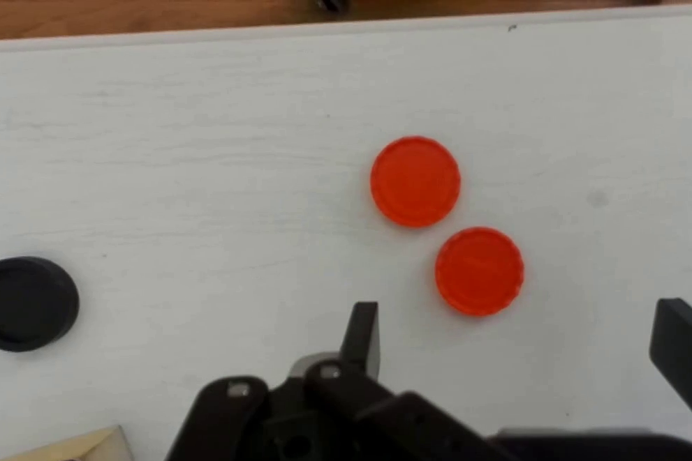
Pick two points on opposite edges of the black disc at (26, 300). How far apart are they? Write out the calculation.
Real span: about 3.1 cm
Opposite edges: (26, 257), (26, 351)
Apparent span = 351 - 257 = 94 px
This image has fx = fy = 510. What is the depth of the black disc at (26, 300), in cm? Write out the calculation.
Depth = focal length * real span / apparent span = 510 * 3.1 / 94 = 16.8 cm
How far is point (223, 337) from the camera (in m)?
0.18
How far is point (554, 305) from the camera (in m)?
0.19
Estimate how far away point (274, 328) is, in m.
0.18
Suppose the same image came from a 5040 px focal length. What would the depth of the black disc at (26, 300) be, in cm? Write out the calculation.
Depth = focal length * real span / apparent span = 5040 * 3.1 / 94 = 166.2 cm
